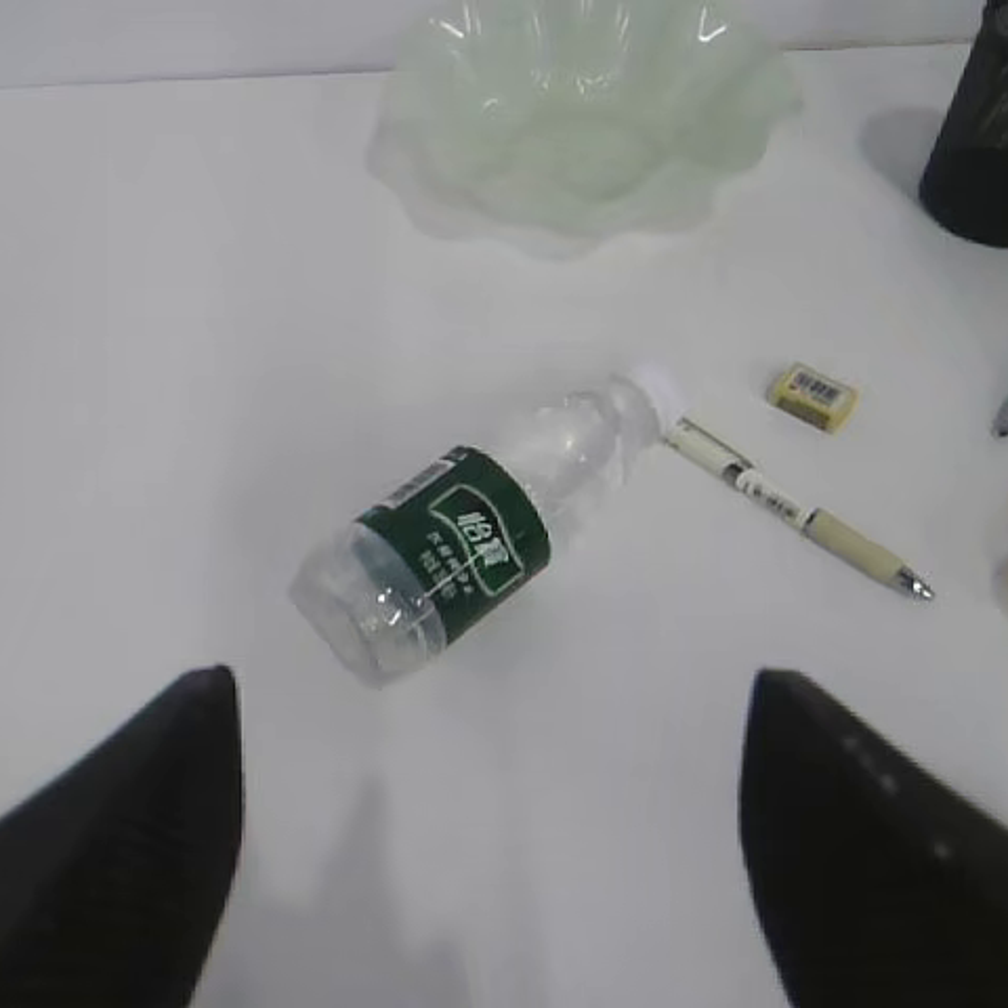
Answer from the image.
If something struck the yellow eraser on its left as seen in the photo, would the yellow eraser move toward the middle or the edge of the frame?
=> the edge
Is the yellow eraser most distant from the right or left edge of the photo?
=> left
